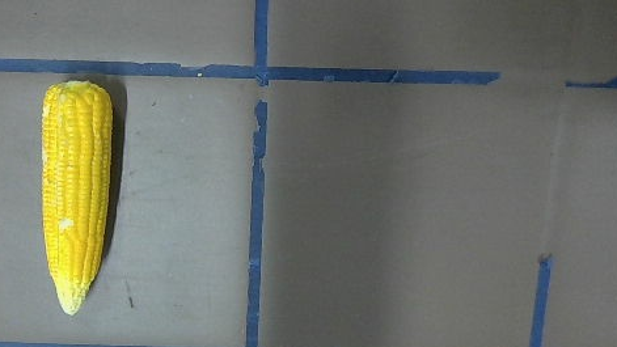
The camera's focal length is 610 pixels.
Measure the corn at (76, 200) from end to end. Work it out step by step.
Real size ≈ 18.1 cm
Edges: (76, 81), (76, 310)
Size in the image = 310 − 81 = 229 px
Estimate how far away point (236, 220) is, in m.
0.492
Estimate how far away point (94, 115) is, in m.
0.438
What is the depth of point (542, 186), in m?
0.484
